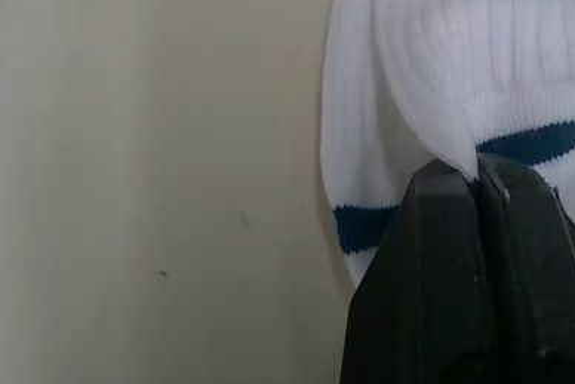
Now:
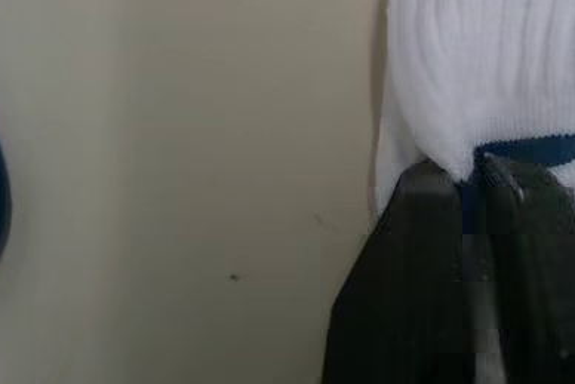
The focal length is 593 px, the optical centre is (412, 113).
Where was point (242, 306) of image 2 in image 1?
[177, 290]
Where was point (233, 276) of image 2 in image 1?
[170, 263]
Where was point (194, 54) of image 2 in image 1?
[140, 58]
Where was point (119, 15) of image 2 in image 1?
[72, 25]
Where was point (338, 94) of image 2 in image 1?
[271, 92]
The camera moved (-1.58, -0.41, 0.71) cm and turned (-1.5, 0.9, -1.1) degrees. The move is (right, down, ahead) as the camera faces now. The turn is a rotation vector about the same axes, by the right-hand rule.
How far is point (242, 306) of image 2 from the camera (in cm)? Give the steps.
In image 1: (177, 290)
Lens distortion: small
Without the rotation = (177, 290) rotated by (1.5, -0.9, 1.1) degrees = (165, 270)
Shift in x = 165 - 242 = -77 px
Pixels from centre = 165 - 412 = -247 px
Depth = (focal length · move right - pixels from centre · move ahead) / shift = (593 · (-1.58) - (-247) · 0.71) / (-77) = (-936.94 - (-175.37)) / (-77) = -761.57 / (-77) = 9.9 cm
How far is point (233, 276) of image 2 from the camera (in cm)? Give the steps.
In image 1: (170, 263)
Lens distortion: small
Without the rotation = (170, 263) rotated by (1.5, -0.9, 1.1) degrees = (158, 243)
Shift in x = 158 - 233 = -75 px
Pixels from centre = 158 - 412 = -254 px
Depth = (focal length · move right - pixels from centre · move ahead) / shift = (593 · (-1.58) - (-254) · 0.71) / (-75) = (-936.94 - (-180.34)) / (-75) = -756.6 / (-75) = 10.1 cm
